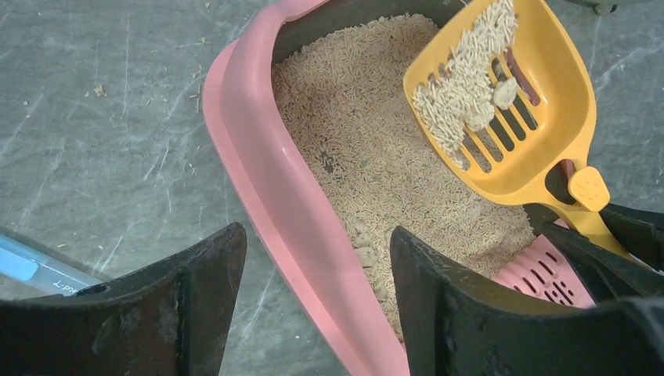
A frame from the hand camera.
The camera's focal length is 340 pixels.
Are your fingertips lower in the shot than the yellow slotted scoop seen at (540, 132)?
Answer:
yes
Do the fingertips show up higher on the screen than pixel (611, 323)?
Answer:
yes
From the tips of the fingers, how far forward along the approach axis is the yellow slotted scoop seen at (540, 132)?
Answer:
9.0 centimetres
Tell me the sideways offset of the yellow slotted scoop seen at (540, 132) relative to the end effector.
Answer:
14.4 centimetres to the right
